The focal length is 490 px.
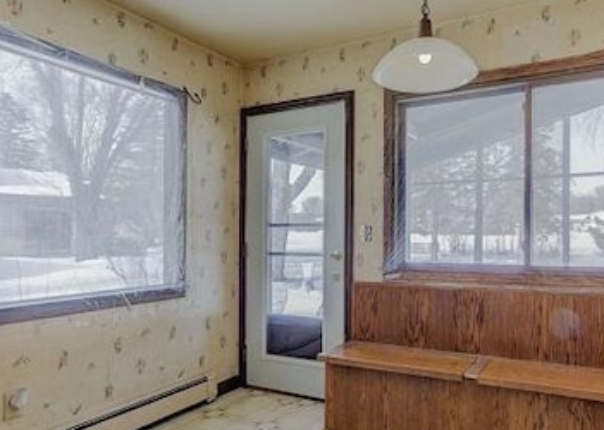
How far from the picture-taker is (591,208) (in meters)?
2.49

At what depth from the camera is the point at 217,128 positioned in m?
3.66

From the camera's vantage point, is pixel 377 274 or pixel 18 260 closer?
pixel 18 260

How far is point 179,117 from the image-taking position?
3.36 metres

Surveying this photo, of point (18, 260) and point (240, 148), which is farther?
point (240, 148)

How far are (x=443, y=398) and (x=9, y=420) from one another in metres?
2.08

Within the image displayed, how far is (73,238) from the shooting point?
274 centimetres

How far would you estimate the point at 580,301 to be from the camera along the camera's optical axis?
2.44 m

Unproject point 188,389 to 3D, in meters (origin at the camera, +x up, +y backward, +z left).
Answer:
(-1.15, -3.36, 0.72)

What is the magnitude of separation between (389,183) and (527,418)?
5.16 ft

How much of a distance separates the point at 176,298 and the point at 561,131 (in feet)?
8.41

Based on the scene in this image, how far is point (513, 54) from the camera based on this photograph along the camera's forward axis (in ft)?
8.91

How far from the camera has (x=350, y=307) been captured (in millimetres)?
3293

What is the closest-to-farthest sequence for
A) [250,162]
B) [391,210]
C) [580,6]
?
[580,6] < [391,210] < [250,162]

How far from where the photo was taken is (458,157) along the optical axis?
2.93 m

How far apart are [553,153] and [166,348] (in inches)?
103

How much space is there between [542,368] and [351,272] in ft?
4.38

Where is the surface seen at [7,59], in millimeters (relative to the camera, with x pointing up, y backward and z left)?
(724, -2506, 1343)

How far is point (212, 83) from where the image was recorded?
3620 millimetres

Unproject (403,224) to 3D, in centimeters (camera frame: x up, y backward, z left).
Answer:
(-6, -313, -67)

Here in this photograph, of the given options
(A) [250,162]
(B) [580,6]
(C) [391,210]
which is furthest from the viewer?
(A) [250,162]

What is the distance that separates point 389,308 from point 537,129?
1.40 metres

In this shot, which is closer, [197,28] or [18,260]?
[18,260]
